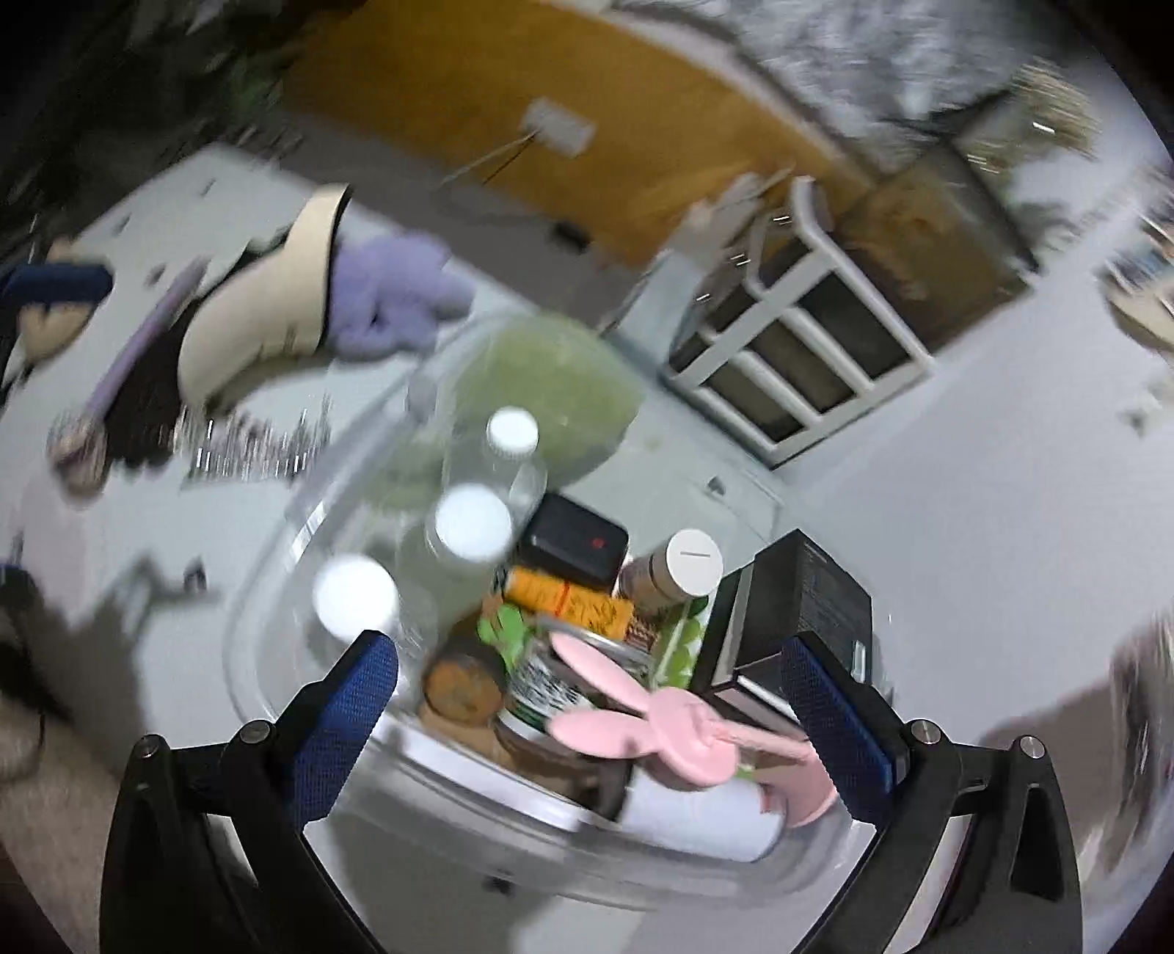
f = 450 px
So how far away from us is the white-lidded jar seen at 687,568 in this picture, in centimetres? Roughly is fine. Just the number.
31

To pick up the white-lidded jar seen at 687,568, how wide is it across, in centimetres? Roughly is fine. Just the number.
4

